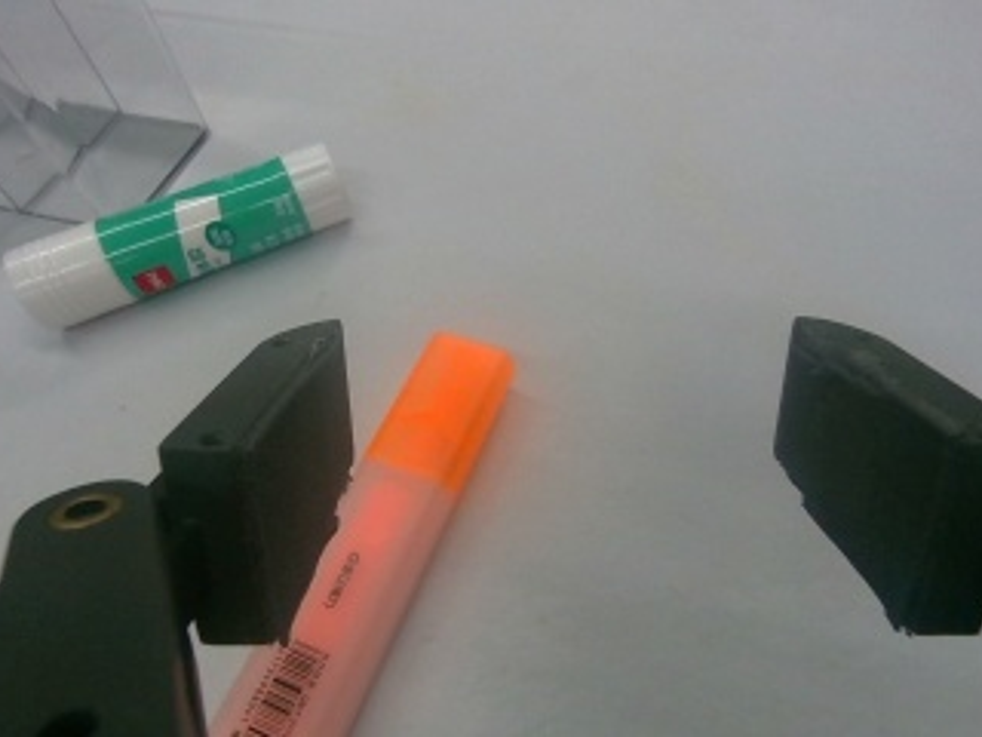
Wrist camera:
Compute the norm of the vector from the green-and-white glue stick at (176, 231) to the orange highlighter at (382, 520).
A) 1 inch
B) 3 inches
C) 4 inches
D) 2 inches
C
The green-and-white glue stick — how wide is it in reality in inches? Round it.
1 inch.
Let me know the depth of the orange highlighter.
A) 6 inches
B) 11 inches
A
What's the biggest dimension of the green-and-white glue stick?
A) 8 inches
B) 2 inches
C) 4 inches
C
